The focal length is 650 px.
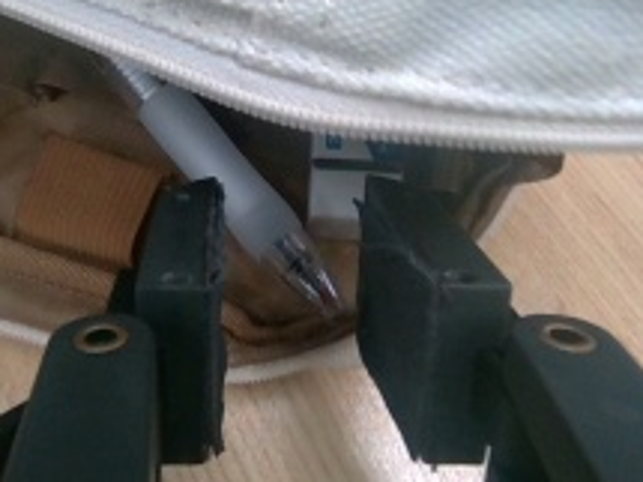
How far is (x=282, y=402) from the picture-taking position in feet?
0.418

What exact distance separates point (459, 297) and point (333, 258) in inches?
2.12

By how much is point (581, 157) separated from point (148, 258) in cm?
11.1

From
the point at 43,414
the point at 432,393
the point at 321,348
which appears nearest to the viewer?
the point at 43,414

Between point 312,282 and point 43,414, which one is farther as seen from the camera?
point 312,282

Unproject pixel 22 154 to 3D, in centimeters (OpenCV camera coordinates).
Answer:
(-6.3, -1.8, 13.0)

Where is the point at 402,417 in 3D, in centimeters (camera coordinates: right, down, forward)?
(1.0, 2.2, 8.7)

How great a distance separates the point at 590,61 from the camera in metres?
0.077

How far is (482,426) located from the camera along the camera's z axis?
8.1cm

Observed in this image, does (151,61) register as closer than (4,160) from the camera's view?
Yes

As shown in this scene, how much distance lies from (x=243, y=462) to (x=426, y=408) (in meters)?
0.055

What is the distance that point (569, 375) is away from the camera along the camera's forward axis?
68 mm

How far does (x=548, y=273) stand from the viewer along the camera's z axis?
5.61 inches

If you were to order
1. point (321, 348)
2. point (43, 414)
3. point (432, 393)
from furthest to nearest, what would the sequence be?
point (321, 348) > point (432, 393) > point (43, 414)

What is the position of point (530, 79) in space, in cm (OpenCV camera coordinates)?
(2.3, -1.8, 7.6)

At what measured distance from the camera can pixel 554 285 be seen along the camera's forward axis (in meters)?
0.142

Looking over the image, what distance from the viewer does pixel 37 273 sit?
0.121m

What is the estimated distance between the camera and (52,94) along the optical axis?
0.440 feet

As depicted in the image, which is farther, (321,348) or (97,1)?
(321,348)

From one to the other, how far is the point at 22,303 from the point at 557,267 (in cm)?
10.9

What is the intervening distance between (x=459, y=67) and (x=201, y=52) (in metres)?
0.029

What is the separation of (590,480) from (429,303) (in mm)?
25

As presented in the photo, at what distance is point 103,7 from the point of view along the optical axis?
7.1 cm
